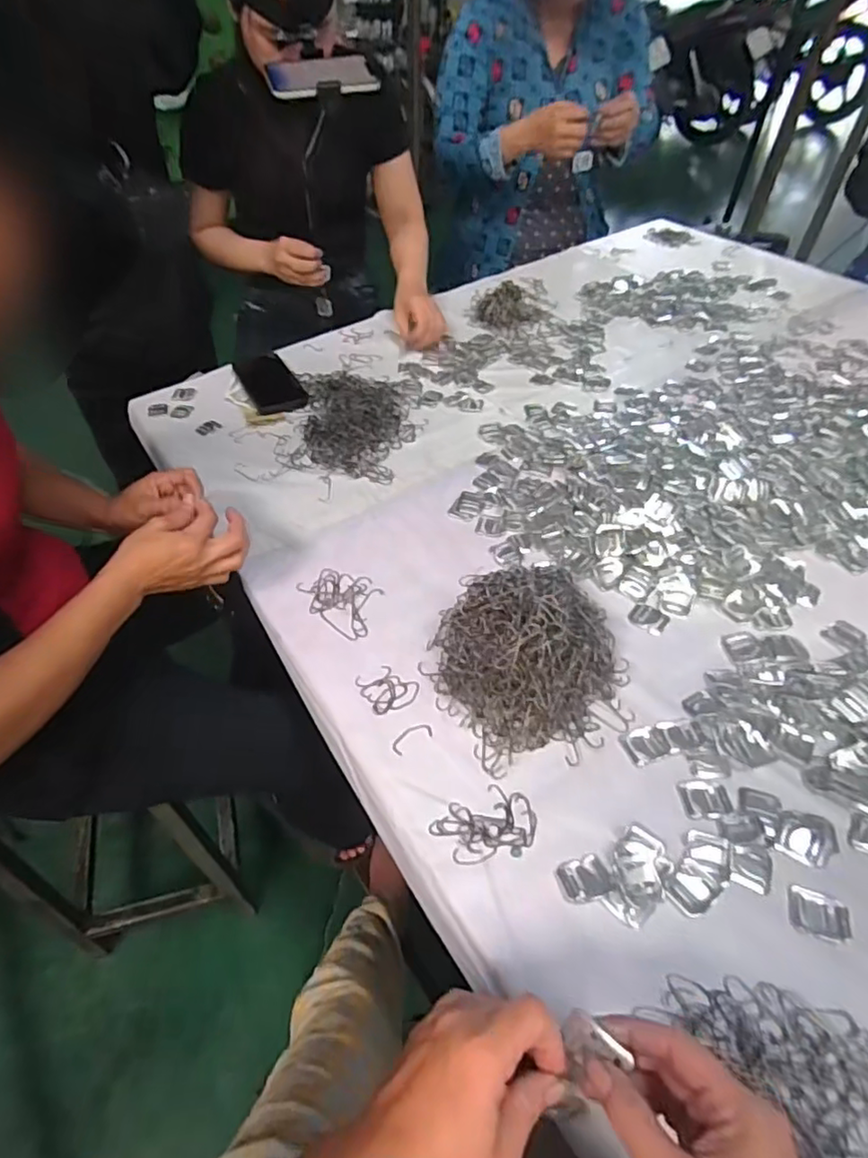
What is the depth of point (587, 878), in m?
0.455
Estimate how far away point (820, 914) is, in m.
0.431
